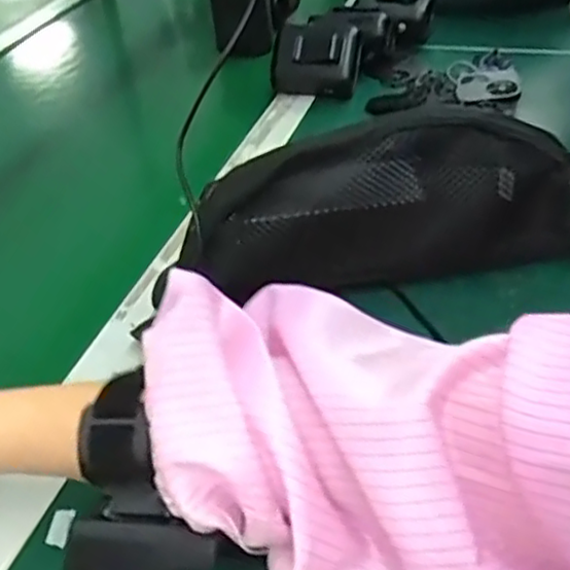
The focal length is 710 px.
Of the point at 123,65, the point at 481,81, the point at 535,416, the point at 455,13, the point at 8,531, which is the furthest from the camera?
the point at 123,65

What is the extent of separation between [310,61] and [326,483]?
1.621 ft

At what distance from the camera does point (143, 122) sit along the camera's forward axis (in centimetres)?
118.9

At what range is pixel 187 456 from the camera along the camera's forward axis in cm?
27.9

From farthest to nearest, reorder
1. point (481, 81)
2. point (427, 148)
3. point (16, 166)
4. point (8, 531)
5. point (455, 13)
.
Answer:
point (16, 166), point (455, 13), point (481, 81), point (427, 148), point (8, 531)

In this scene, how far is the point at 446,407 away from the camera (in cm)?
26.7

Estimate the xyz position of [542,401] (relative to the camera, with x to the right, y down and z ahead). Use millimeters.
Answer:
(89, 40, 245)

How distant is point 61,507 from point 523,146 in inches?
13.50

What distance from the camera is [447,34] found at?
781mm

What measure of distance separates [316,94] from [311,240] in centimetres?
30.0

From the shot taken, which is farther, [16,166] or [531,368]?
[16,166]

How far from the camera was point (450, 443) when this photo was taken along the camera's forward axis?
0.873 ft

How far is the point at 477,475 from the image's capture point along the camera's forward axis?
0.260m

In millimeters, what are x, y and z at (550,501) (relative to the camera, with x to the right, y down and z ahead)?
(89, 73, 238)

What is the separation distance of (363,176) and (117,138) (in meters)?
0.790

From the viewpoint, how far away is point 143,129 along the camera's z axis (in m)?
1.191

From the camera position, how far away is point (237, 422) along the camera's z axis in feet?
0.929

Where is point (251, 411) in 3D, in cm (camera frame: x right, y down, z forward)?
(-1.3, 5.0, 28.2)

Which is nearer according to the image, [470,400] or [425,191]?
[470,400]

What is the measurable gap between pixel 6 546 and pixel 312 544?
0.173 metres

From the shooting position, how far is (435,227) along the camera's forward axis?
1.532ft

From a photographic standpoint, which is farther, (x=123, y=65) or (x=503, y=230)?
(x=123, y=65)

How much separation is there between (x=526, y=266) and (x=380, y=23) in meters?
0.349
